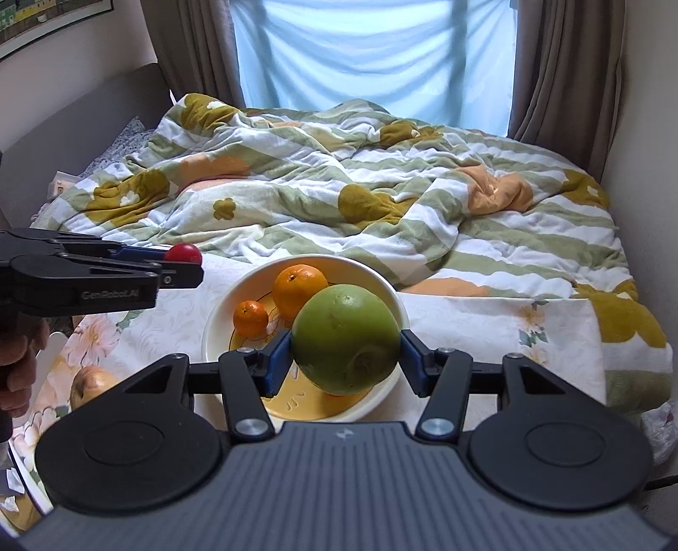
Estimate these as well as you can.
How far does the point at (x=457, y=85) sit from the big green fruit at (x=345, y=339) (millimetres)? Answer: 1379
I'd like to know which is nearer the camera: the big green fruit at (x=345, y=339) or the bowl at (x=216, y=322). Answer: big green fruit
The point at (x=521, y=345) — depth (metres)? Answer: 0.280
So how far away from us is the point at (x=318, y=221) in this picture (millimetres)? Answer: 728
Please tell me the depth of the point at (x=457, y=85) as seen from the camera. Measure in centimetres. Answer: 114.1
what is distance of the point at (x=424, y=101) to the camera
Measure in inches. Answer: 48.7
